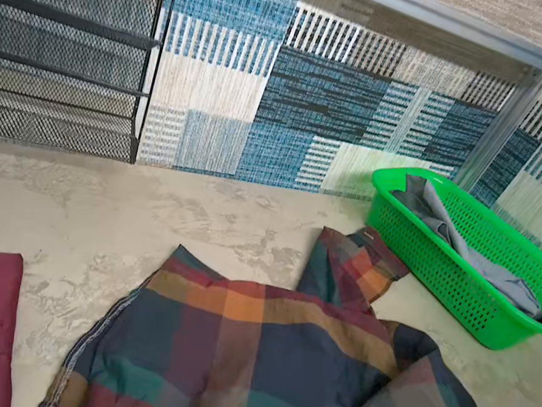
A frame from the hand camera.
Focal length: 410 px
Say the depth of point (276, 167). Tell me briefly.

Somewhere near 85.5 centimeters.

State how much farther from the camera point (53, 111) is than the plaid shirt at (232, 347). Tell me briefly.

Around 14.1 centimeters deeper.

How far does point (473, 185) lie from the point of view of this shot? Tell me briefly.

Close to 103.3 centimeters.

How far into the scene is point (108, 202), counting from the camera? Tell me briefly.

It's 60.0 centimeters away.

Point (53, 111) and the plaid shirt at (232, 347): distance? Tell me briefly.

About 43.5 centimeters apart.

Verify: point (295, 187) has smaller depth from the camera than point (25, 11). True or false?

False

